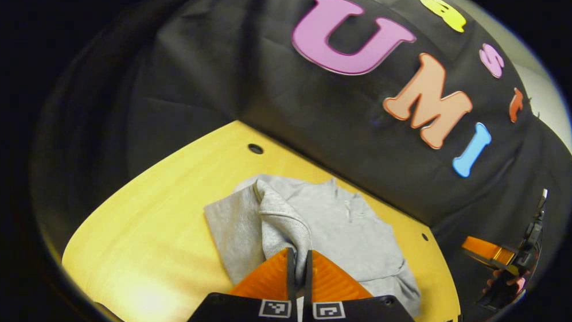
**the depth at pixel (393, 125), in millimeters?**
Around 508 millimeters

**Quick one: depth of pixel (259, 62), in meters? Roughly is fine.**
Around 0.49 meters

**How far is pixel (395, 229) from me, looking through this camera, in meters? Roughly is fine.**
Around 0.51 meters

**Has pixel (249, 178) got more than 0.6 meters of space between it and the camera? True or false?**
False

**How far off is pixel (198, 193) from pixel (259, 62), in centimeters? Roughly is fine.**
Around 46 centimeters

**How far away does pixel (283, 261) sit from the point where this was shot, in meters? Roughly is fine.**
Around 0.11 meters

